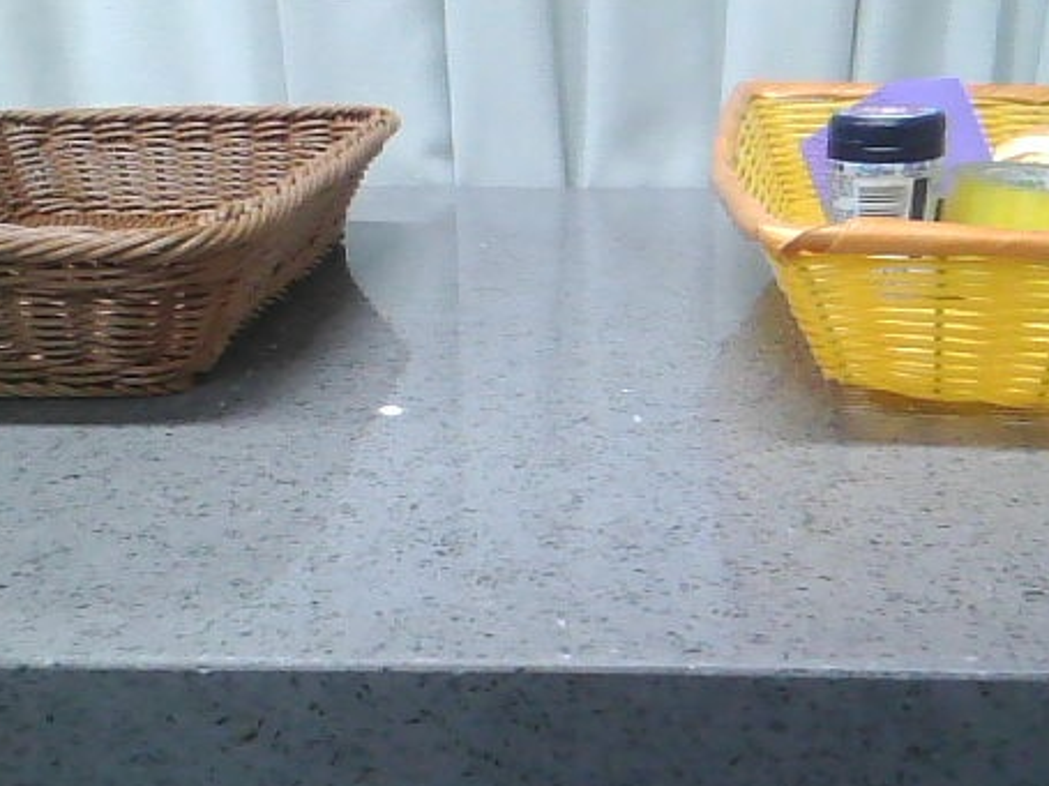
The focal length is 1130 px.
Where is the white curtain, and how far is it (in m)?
(483, 72), 0.800 m
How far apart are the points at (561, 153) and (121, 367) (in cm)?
51.1
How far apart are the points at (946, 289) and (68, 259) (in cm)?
26.9
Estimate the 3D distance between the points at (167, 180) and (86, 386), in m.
0.306
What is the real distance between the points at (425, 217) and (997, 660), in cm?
68.2
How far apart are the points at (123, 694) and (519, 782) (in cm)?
9.2
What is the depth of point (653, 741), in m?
0.258
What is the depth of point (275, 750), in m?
0.261
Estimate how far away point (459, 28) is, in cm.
78.9
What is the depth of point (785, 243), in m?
0.329
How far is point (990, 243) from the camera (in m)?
0.326
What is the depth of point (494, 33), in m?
0.787
